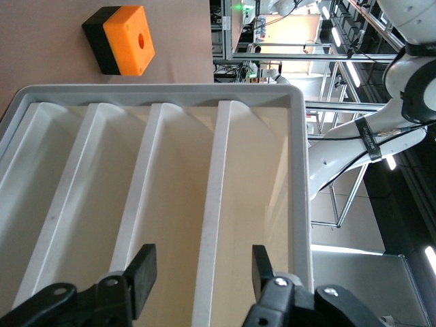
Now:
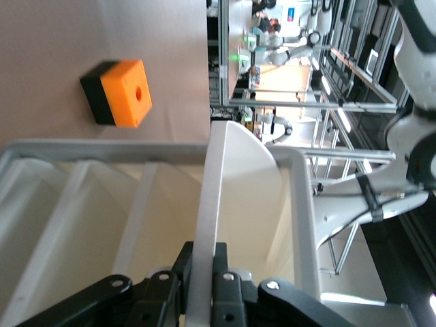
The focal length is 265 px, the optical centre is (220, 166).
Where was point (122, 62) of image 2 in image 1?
[124, 7]
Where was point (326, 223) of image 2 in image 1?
[325, 168]
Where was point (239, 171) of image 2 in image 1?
[240, 107]
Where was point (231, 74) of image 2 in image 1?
[235, 26]
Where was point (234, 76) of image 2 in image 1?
[237, 28]
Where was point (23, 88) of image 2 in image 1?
[29, 34]
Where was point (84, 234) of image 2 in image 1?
[101, 170]
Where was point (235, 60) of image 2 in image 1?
[238, 10]
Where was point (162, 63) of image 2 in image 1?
[162, 11]
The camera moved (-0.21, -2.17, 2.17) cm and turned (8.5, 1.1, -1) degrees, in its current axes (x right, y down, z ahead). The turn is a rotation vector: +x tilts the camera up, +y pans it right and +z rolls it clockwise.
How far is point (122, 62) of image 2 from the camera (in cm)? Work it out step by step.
Match in image 1: (124, 7)
Lens distortion: small
Without the rotation = (124, 7) rotated by (-8.5, -1.1, 1) degrees = (128, 54)
Disparity in y = 54 − 62 = -8 px, too small to triangulate
Estimated depth ≈ 39.5 cm
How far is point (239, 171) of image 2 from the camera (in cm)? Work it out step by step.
Match in image 1: (240, 107)
Lens distortion: small
Without the rotation = (240, 107) rotated by (-8.5, -1.1, 1) degrees = (235, 148)
Disparity in y = 148 − 171 = -23 px
Pixels from centre = 148 − 166 = -18 px
Depth = (focal length × move down − pixels from centre × move ahead) / disparity = (265 × (-2.17) − (-18) × 2.17) / (-23) = (-575.05 − (-39.06)) / (-23) = -535.99 / (-23) = 23.3 cm
